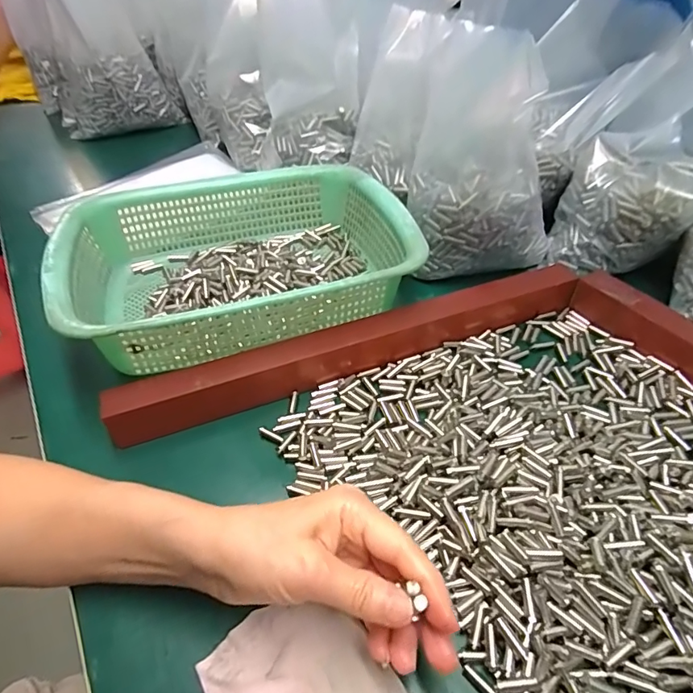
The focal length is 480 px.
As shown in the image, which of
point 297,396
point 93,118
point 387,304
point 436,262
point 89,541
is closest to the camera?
point 89,541

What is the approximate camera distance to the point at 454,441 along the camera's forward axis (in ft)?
1.08

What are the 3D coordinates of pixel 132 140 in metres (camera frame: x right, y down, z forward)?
(-0.356, -0.342, 0.796)

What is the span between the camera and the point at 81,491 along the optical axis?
26.4 cm

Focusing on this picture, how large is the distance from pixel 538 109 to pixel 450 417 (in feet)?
1.20

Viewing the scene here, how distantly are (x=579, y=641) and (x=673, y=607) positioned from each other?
0.05m

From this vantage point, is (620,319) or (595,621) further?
(620,319)

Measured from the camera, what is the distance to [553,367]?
39.1cm

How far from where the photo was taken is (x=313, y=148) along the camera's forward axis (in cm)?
54.8

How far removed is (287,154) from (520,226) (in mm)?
280

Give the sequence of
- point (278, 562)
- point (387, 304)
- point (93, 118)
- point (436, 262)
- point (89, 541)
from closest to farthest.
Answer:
point (278, 562)
point (89, 541)
point (387, 304)
point (436, 262)
point (93, 118)

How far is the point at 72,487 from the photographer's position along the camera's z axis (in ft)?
0.88

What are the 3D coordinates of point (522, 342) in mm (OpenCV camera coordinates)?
(152, -4, 414)

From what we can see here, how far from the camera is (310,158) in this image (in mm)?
550

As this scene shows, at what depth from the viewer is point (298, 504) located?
0.24m

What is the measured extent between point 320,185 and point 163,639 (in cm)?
43.1

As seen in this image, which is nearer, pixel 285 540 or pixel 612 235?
pixel 285 540

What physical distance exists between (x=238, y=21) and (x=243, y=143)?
0.15 m

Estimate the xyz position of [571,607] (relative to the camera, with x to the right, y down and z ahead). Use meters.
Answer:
(0.119, 0.139, 0.253)

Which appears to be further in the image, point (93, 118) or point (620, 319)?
point (93, 118)

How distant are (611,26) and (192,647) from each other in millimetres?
605

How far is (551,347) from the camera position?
41.1cm

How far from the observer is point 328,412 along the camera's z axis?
36.6 cm
